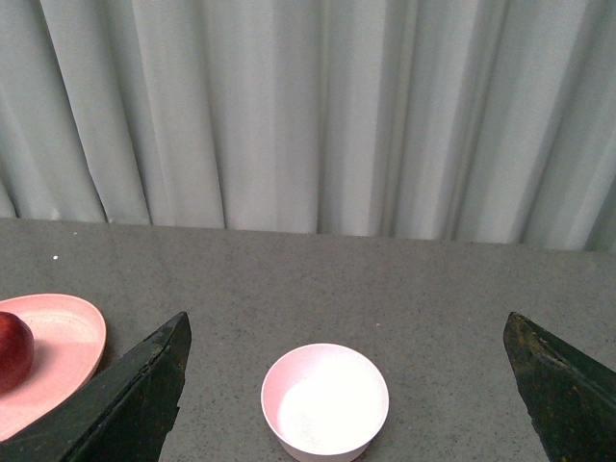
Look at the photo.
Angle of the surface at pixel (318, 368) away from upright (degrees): 20
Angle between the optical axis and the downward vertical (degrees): 60
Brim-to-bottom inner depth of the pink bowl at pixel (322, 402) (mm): 43
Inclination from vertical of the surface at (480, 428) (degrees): 90
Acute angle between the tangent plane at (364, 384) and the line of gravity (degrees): 19
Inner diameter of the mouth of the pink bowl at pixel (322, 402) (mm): 114
